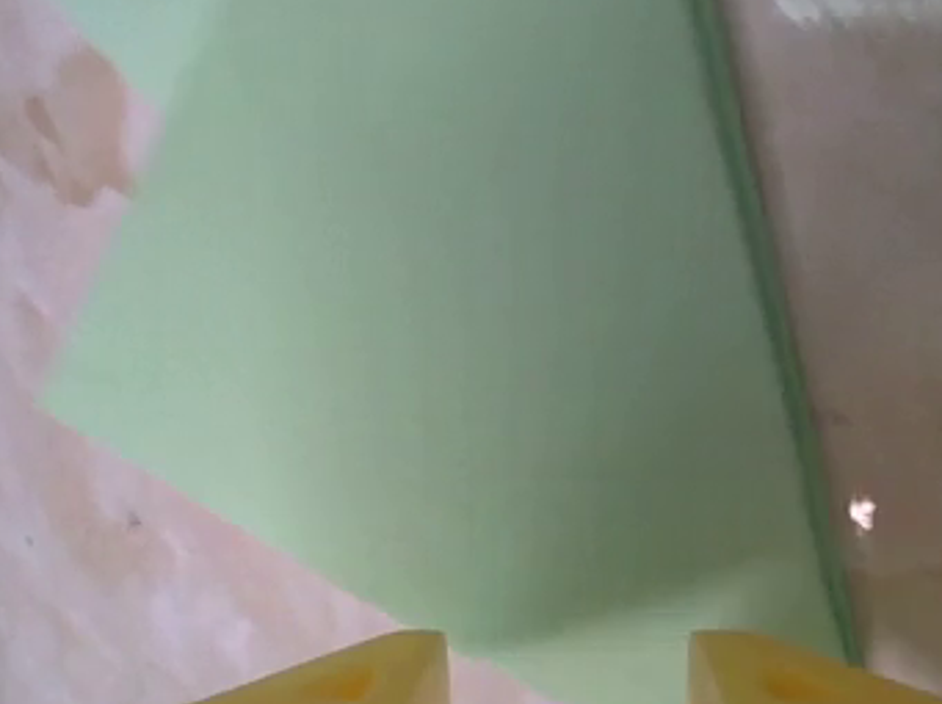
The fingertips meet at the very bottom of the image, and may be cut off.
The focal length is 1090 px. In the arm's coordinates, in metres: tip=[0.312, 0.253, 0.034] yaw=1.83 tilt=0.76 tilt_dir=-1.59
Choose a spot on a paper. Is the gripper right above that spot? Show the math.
Paper: at (426, 313)
Spot straight below the gripper: (714, 583)
Error right in the image: about -0.042 m
Error up in the image: about 0.020 m
Image right, in the arm's axes = (cos(yaw), sin(yaw)) = (cos(1.83), sin(1.83)) = (-0.256, 0.967)
Image up, in the arm's axes = (-sin(yaw), cos(yaw)) = (-0.967, -0.256)
Move = error right * image right + error up * image up = -0.042 * (-0.256, 0.967) + 0.020 * (-0.967, -0.256) = (-0.009, -0.046) m
New position = tip + move = (0.312, 0.253) + (-0.009, -0.046) = (0.303, 0.207) m
Length of the move = sqrt((-0.009)^2 + (-0.046)^2) = 0.047 m
Lined up (within 0.02 m)? 0.047 >= 0.02, so no
